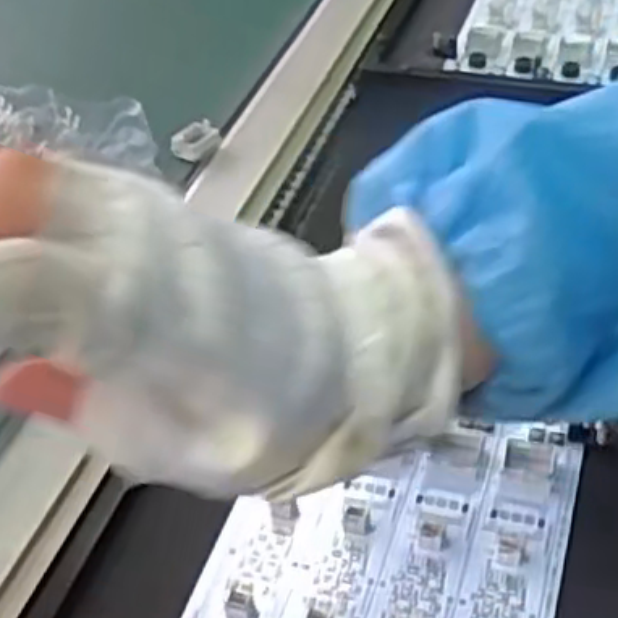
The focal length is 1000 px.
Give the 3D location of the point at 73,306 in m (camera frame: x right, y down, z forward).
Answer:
(-0.052, 0.000, 0.228)

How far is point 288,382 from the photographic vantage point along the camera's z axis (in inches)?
9.94

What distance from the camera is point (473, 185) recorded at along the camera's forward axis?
11.34 inches

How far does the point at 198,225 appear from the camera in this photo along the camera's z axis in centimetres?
26.2

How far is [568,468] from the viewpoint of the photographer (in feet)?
1.283

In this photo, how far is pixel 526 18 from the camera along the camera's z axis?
703 millimetres

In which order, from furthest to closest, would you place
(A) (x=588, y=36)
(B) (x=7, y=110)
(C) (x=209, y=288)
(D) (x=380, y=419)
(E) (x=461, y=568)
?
(A) (x=588, y=36), (B) (x=7, y=110), (E) (x=461, y=568), (D) (x=380, y=419), (C) (x=209, y=288)

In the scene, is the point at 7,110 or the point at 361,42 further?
the point at 361,42

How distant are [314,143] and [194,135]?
7.4cm

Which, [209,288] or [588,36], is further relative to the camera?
[588,36]

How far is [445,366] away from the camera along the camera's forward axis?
11.03 inches

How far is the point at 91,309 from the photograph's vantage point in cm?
23.0

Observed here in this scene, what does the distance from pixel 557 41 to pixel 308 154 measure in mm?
200

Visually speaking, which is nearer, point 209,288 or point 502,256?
point 209,288

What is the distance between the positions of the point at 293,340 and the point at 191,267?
3.2cm

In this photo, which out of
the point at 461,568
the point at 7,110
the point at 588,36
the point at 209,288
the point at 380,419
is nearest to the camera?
the point at 209,288

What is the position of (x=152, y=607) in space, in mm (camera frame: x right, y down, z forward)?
(-55, 105, 349)

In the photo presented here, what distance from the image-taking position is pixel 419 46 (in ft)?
2.216

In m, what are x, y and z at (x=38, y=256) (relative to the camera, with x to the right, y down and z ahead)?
(-0.060, -0.011, 0.228)

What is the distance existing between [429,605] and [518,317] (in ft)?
0.434

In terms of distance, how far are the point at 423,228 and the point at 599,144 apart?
56 mm

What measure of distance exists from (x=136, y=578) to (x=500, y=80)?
413mm

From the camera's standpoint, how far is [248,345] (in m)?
0.247
